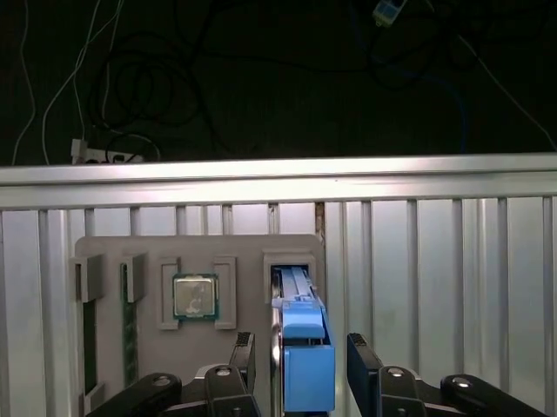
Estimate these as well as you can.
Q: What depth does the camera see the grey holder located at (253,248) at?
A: around 29.0 cm
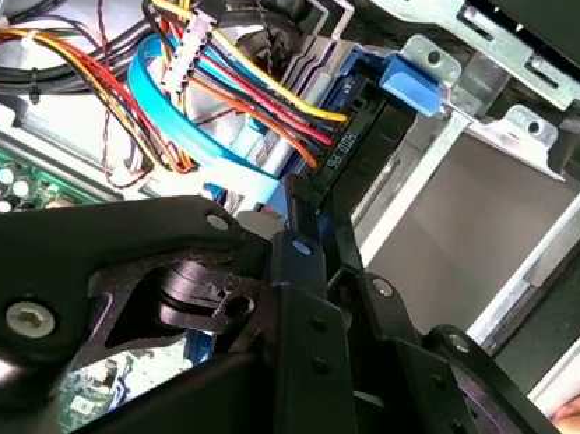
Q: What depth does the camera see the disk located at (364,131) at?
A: around 15.7 cm
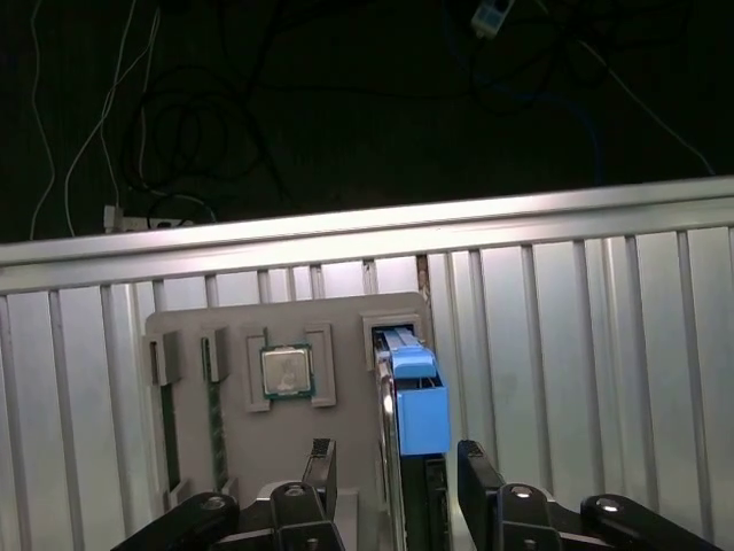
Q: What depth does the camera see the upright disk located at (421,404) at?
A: around 18.1 cm
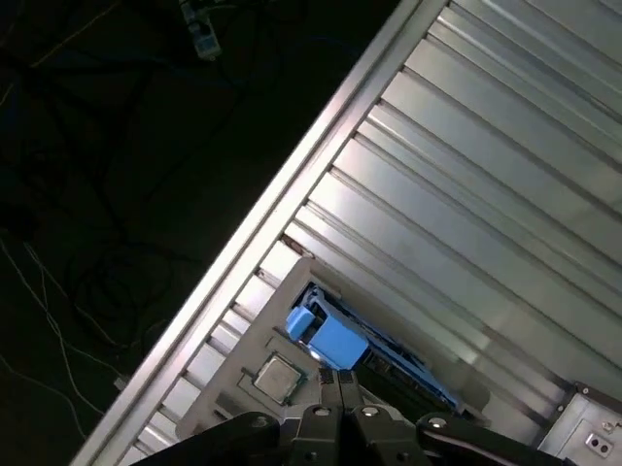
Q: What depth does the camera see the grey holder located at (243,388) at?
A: around 34.5 cm
